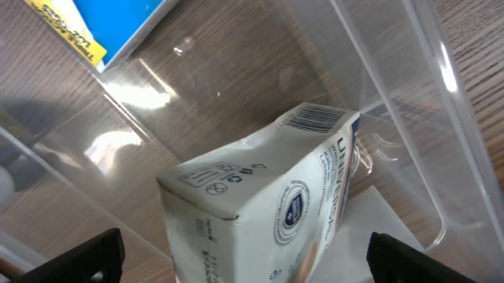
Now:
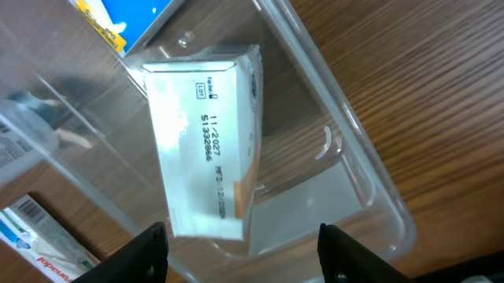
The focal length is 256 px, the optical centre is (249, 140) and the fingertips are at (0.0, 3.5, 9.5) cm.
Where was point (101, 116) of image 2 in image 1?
[71, 147]
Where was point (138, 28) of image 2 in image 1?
[124, 31]
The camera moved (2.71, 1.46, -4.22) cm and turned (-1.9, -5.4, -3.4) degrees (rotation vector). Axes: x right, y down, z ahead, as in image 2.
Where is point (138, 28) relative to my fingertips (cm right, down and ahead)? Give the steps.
Match in image 1: (124, 31)
Lens distortion: small
Without the rotation = (124, 31) rotated by (1.9, 5.4, 3.4) degrees = (158, 19)
Parallax in x = 158 - 138 = 20 px
Pixels from centre = 158 - 249 = -91 px
Depth = (focal length * move right - pixels from centre * move ahead) / parallax = (256 * 2.71 - (-91) * (-4.22)) / 20 = (693.76 - 384.02) / 20 = 309.74 / 20 = 15.5 cm
Right of the camera = (x - centre x) * depth / focal length = (138 - 249) * 15.5 / 256 = -6.7 cm
Down from the camera = (y - centre y) * depth / focal length = (28 - 140) * 15.5 / 256 = -6.8 cm
Offset = (right, down, depth) - fingertips = (-6.7, -6.8, 15.5) - (0.0, 3.5, 9.5) = (-6.7, -10.3, 6.0) cm
Between the fingers? no
